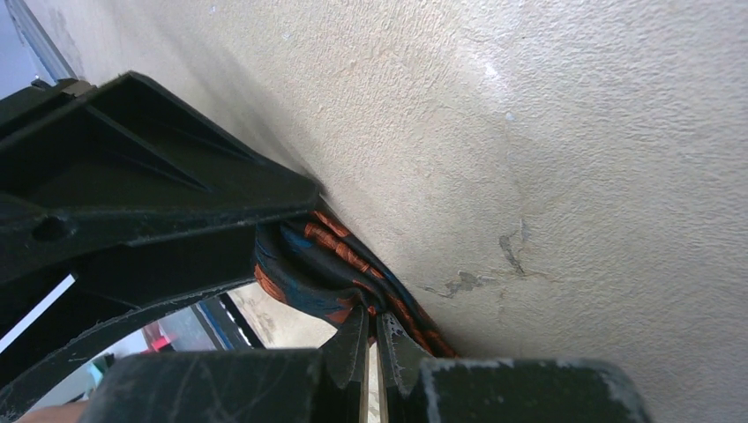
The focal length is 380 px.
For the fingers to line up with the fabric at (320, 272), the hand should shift 2 centimeters left.
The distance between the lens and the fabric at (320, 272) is 16 centimeters.
